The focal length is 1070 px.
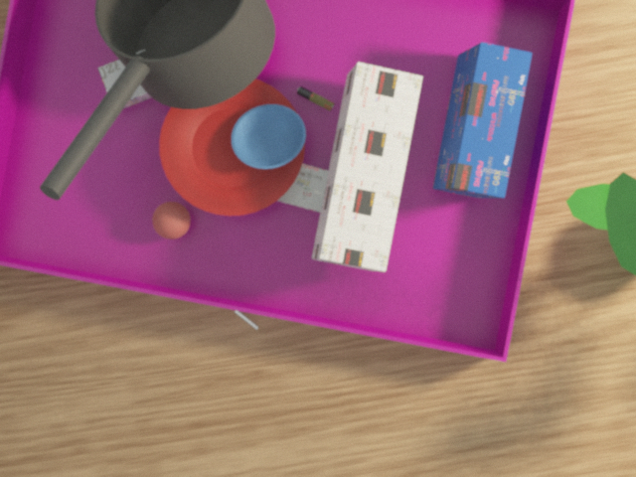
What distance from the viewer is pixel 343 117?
1136mm

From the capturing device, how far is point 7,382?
123.8 cm

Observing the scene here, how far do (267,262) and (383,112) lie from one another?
232mm

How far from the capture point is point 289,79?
1.220 metres

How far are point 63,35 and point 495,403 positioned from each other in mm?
653

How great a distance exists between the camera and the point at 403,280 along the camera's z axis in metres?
1.217

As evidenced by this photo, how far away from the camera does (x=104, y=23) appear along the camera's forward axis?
1122 millimetres

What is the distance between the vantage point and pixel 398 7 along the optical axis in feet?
3.986

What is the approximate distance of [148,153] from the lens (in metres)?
1.227

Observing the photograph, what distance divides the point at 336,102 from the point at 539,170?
24.4 cm

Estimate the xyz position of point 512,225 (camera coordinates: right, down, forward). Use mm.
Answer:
(221, -15, 1212)

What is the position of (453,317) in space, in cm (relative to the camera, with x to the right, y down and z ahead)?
(15.5, 9.0, 121.5)

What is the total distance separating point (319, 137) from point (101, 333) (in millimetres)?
338

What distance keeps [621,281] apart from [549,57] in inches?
10.54

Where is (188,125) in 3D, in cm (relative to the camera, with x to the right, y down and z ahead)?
(-14.4, -12.5, 117.9)

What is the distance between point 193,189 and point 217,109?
0.096 m

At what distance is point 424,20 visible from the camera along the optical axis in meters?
1.214

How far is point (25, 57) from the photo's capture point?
1.229m
